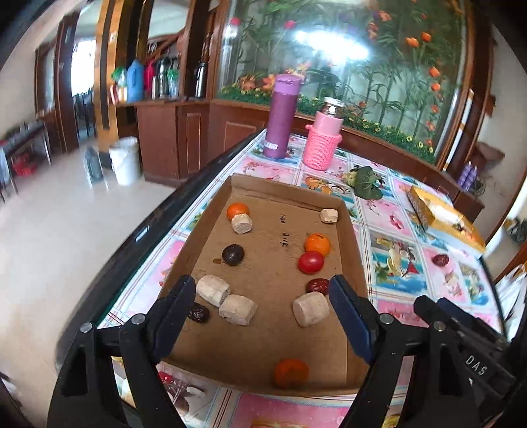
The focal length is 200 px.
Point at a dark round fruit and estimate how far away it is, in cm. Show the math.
Pixel: (233, 254)
Edges: (225, 262), (241, 246)
Span in pixels = sqrt((241 - 225)^2 + (262 - 246)^2) = 23 px
Real span ≈ 2.7 cm
Distance = focal length * real span / span in pixels = 200 * 2.7 / 23 = 23.5 cm
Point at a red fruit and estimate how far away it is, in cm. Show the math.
Pixel: (312, 260)
Edges: (297, 262), (323, 262)
Span in pixels = 323 - 297 = 26 px
Real span ≈ 3.2 cm
Distance = focal length * real span / span in pixels = 200 * 3.2 / 26 = 24.6 cm
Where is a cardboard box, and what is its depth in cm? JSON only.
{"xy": [238, 357], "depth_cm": 16.2}
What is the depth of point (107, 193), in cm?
144.1
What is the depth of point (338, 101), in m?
0.392
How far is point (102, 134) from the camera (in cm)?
147.4
